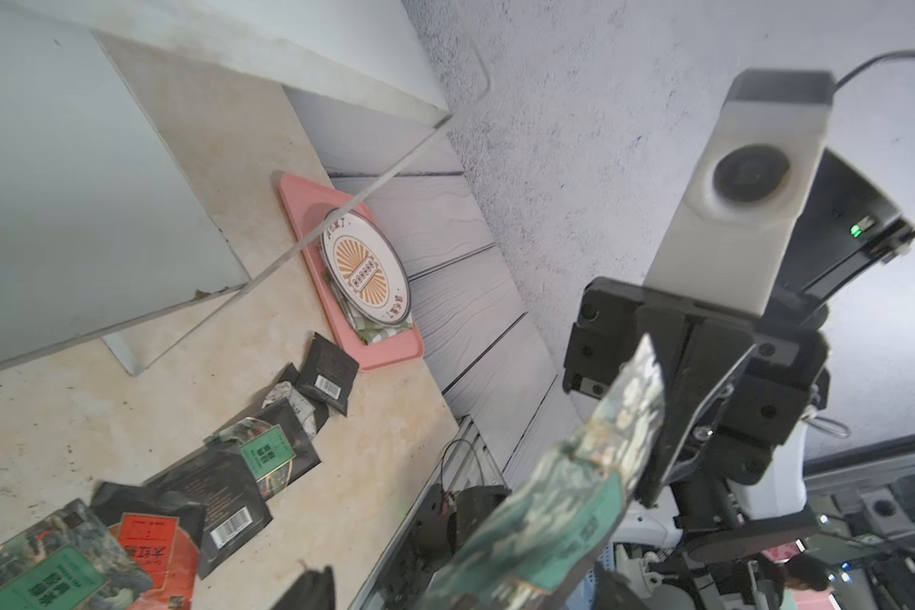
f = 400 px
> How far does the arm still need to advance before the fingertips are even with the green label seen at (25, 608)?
about 0.086m
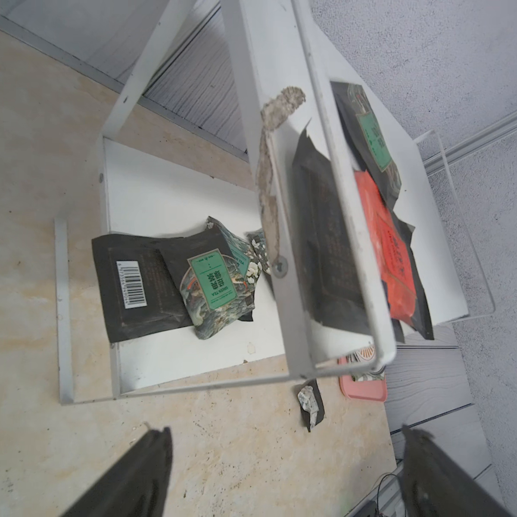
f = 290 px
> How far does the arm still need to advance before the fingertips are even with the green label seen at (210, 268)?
about 0.183m
